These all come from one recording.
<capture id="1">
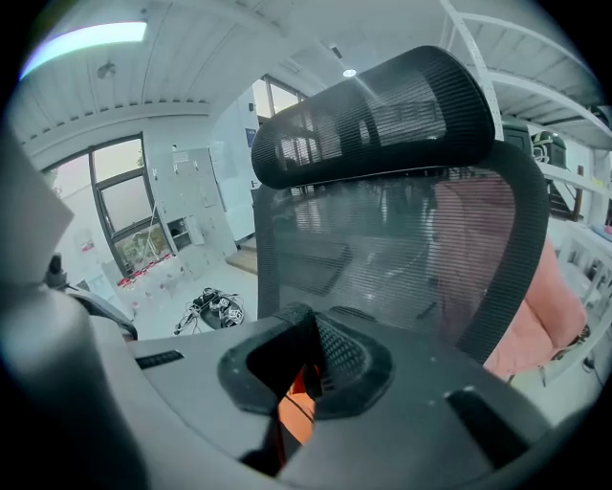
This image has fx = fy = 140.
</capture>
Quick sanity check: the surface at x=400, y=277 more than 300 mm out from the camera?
no
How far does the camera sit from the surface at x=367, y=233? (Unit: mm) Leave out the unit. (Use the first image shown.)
224
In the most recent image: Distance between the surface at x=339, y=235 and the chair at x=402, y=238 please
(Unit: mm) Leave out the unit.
103
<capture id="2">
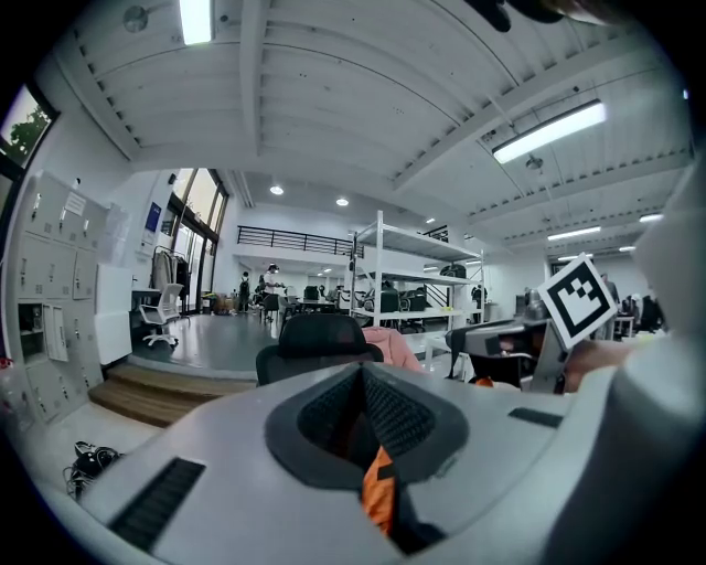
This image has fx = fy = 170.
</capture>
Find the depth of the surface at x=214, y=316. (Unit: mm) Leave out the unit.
3985
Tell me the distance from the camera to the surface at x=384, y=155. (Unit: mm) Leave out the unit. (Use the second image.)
1771
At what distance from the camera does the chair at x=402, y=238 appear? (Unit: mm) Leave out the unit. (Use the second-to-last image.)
192
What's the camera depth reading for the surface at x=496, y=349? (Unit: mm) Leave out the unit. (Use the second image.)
146
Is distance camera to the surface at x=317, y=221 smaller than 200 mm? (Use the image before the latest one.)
no
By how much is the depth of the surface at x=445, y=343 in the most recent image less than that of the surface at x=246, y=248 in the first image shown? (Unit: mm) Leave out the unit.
873
